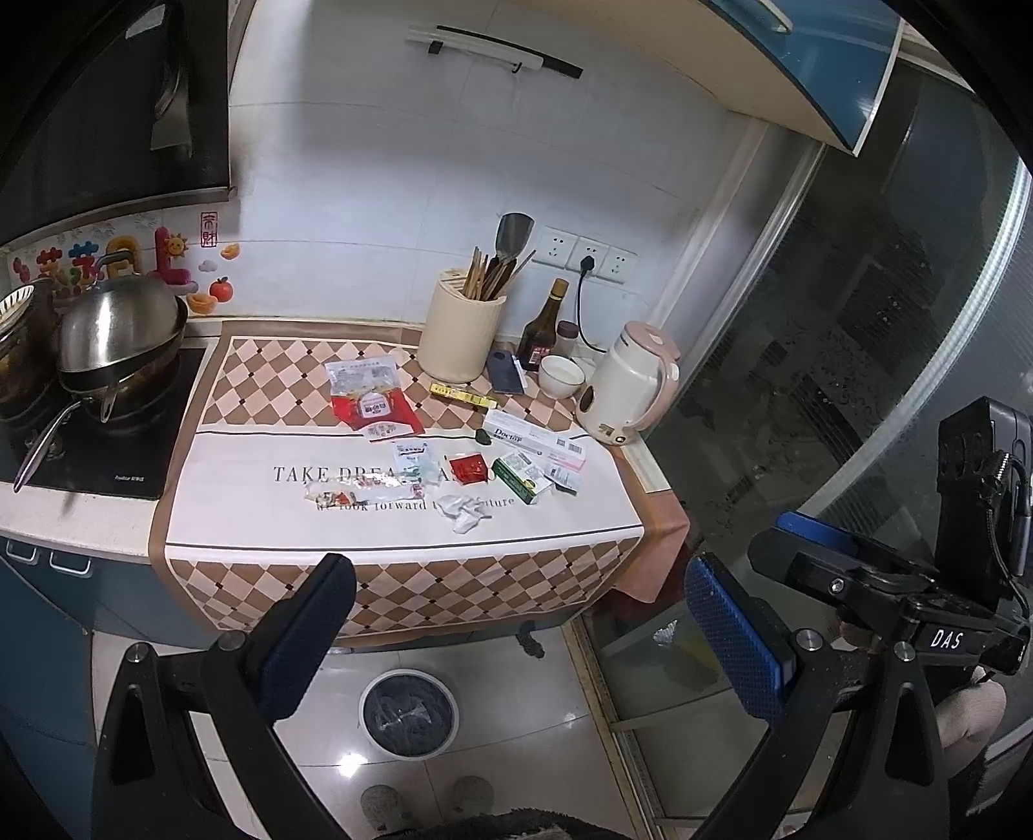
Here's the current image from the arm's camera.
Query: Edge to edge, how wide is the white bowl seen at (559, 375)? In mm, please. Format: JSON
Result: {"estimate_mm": 105}
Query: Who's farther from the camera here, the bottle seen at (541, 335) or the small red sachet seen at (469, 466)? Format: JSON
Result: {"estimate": "bottle"}
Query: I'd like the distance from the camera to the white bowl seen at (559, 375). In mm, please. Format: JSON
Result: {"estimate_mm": 926}
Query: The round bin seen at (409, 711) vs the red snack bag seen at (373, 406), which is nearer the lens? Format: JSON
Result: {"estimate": "red snack bag"}
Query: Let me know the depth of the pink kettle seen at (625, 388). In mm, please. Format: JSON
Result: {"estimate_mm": 775}
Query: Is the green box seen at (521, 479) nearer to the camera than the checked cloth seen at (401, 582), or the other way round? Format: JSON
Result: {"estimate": "checked cloth"}
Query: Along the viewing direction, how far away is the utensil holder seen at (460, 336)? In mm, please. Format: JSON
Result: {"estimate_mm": 773}
